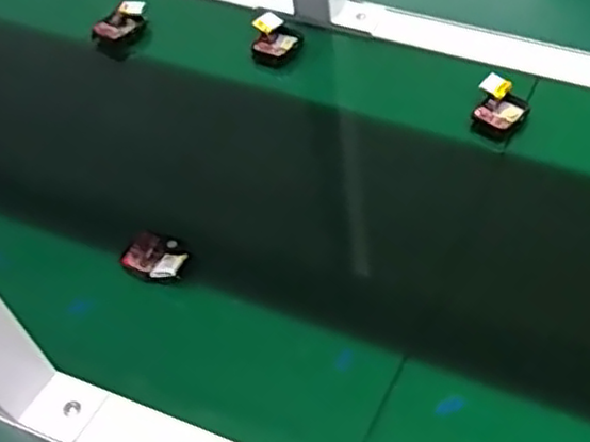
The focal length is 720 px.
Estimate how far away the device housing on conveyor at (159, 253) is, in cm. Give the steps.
Opposite edges: (128, 245), (184, 269)
Physical span: about 4.3 cm
Span in pixels = sqrt((184 - 128)^2 + (269 - 245)^2) = 61 px
Depth = focal length * physical span / span in pixels = 720 * 4.3 / 61 = 50.8 cm
